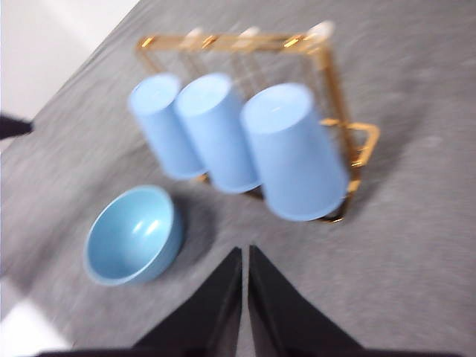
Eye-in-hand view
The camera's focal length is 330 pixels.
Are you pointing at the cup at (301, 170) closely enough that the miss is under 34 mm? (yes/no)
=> No
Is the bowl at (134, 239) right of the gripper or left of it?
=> The answer is left.
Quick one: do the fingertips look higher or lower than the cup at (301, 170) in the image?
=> In the image, the fingertips appear lower than the cup at (301, 170).
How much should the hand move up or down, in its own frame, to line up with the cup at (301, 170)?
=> The gripper should go 22 mm down.
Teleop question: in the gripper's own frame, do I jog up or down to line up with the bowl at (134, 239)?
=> Move the gripper down.
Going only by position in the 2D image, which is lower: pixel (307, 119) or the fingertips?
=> In the 2D image, the fingertips appear lower than pixel (307, 119).
